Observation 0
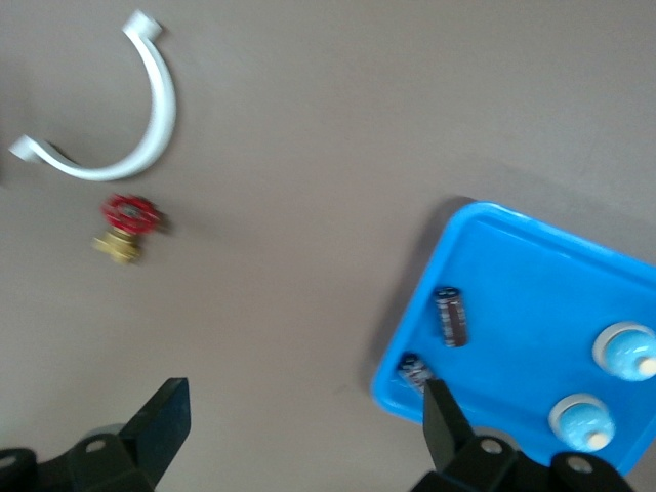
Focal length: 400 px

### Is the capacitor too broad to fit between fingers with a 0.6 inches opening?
yep

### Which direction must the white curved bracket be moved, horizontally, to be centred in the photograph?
right

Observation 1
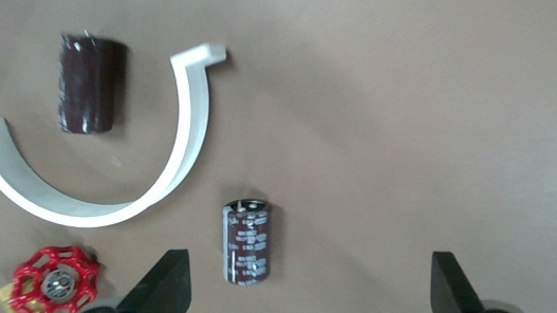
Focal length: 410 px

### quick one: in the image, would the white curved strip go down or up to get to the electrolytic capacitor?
down

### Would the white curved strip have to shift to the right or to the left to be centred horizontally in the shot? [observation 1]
right

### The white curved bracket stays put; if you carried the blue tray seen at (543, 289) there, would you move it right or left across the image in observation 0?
left

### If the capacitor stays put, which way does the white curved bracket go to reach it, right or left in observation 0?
right

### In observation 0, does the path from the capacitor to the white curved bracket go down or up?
up

